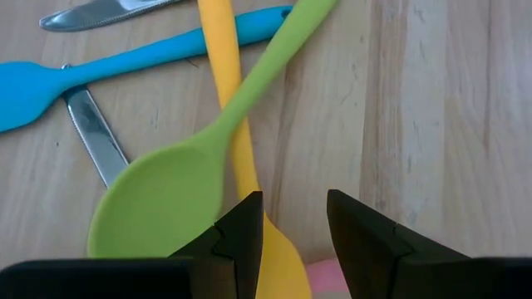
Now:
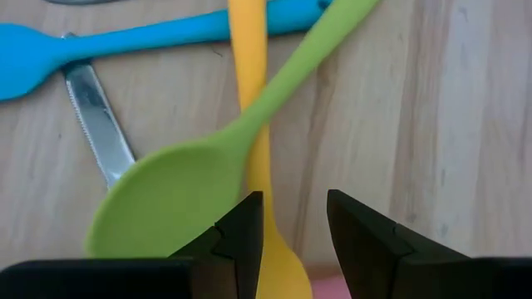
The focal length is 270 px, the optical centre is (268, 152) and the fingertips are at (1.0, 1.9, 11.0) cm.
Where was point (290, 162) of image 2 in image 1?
[263, 158]
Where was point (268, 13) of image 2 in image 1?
[237, 26]
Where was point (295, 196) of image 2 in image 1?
[269, 187]
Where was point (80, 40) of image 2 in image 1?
[75, 69]
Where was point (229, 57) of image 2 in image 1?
[204, 67]
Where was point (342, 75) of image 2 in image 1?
[308, 75]
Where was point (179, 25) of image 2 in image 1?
[159, 45]
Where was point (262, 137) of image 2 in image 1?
[241, 132]
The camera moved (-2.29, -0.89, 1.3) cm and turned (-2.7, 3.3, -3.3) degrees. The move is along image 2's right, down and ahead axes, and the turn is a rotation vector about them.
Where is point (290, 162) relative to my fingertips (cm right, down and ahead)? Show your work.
In image 1: (263, 158)
Lens distortion: small
Corrected for the turn = (263, 158) rotated by (2.7, -3.3, 3.3) degrees = (247, 145)
Disparity in x = 247 - 290 = -43 px
Pixels from centre = 247 - 268 = -21 px
Depth = (focal length * move right - pixels from centre * move ahead) / disparity = (270 * (-2.29) - (-21) * 1.3) / (-43) = (-618.3 - (-27.3)) / (-43) = -591 / (-43) = 13.7 cm
Right of the camera = (x - centre x) * depth / focal length = (290 - 268) * 13.7 / 270 = 1.1 cm
Down from the camera = (y - centre y) * depth / focal length = (162 - 152) * 13.7 / 270 = 0.5 cm
Offset = (right, down, depth) - fingertips = (1.1, 0.5, 13.7) - (1.0, 1.9, 11.0) = (0.1, -1.4, 2.7) cm
Between the fingers? no
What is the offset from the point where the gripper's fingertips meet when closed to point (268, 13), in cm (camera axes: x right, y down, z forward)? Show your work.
In image 1: (237, 26)
Lens distortion: small
Corrected for the turn = (237, 26) rotated by (2.7, -3.3, 3.3) degrees = (228, 7)
Disparity in x = 228 - 268 = -40 px
Pixels from centre = 228 - 268 = -40 px
Depth = (focal length * move right - pixels from centre * move ahead) / disparity = (270 * (-2.29) - (-40) * 1.3) / (-40) = (-618.3 - (-52)) / (-40) = -566.3 / (-40) = 14.2 cm
Right of the camera = (x - centre x) * depth / focal length = (268 - 268) * 14.2 / 270 = 0.0 cm
Down from the camera = (y - centre y) * depth / focal length = (13 - 152) * 14.2 / 270 = -7.3 cm
Offset = (right, down, depth) - fingertips = (0.0, -7.3, 14.2) - (1.0, 1.9, 11.0) = (-1.0, -9.2, 3.2) cm
Between the fingers? no
